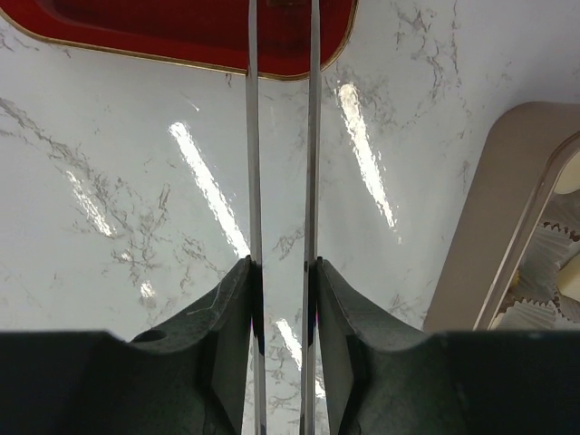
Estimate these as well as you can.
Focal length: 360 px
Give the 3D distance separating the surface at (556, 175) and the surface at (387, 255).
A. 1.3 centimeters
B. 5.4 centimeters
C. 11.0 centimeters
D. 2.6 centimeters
C.

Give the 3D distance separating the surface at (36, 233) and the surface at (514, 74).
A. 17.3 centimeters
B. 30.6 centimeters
B.

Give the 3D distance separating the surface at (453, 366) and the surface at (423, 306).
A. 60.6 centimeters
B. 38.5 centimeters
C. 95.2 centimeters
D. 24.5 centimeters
D.

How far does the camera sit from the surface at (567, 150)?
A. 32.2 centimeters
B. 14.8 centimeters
B.

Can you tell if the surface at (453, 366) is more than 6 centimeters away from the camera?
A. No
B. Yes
A.

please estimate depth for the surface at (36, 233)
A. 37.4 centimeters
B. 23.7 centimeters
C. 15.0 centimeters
B.

